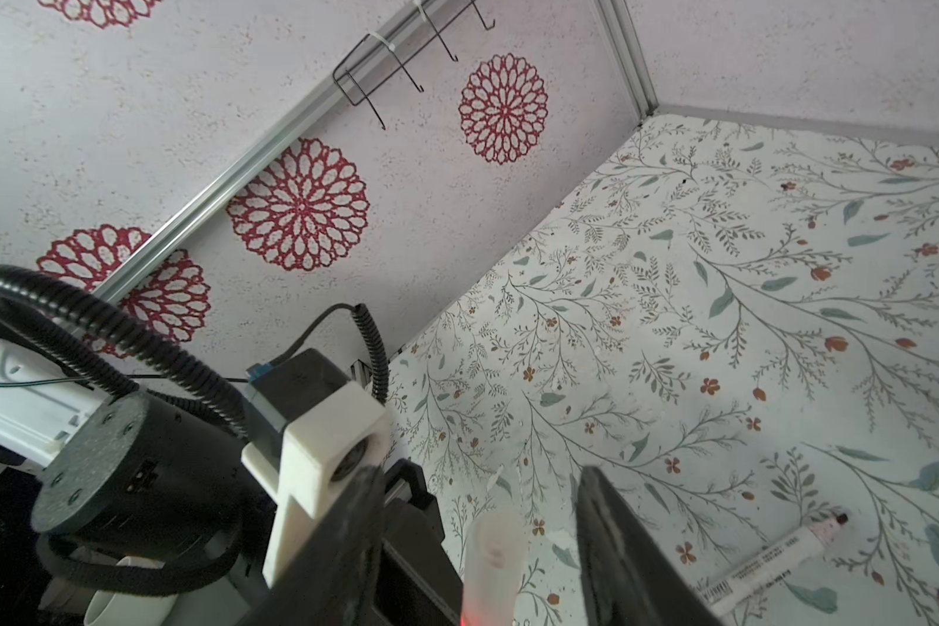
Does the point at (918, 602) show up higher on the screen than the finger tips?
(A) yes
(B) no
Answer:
B
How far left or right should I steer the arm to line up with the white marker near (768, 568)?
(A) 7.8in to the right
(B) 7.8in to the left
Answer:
A
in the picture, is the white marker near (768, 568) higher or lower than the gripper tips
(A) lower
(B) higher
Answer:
A
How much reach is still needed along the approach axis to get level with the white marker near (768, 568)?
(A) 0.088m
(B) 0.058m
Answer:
A
